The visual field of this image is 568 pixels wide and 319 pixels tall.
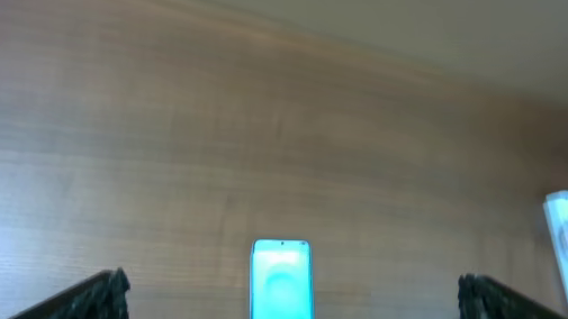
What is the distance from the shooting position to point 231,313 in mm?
383

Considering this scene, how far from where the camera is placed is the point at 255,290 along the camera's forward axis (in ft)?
1.296

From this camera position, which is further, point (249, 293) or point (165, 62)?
point (165, 62)

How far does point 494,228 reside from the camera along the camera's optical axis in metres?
0.531

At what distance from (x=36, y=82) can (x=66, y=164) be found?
0.346 ft

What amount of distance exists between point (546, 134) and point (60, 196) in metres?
0.770

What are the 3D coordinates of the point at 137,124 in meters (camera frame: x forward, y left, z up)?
(0.432, 0.170, 0.041)

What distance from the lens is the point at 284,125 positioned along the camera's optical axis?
49.0 centimetres

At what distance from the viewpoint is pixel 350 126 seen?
523 mm

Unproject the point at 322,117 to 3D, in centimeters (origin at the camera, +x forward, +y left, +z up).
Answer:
(51.4, -5.4, 5.9)

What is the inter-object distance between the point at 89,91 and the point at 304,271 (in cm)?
32.4

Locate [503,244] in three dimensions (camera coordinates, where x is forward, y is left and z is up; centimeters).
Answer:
(52.5, -32.7, -12.7)

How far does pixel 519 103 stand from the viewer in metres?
0.661

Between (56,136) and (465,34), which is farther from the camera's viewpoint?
(465,34)

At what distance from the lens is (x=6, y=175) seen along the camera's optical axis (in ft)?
1.221

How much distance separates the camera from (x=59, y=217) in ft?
1.219

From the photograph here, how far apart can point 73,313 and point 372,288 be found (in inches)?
16.20

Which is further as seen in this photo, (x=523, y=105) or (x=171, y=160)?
(x=523, y=105)

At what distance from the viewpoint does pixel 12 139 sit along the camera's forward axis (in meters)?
0.387

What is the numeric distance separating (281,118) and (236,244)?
0.179m

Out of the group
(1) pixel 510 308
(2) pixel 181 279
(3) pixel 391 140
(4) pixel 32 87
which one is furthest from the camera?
(3) pixel 391 140

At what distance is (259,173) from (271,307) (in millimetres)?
156

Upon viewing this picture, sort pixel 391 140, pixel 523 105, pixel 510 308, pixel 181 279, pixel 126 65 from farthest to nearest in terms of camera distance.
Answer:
pixel 523 105, pixel 391 140, pixel 126 65, pixel 181 279, pixel 510 308
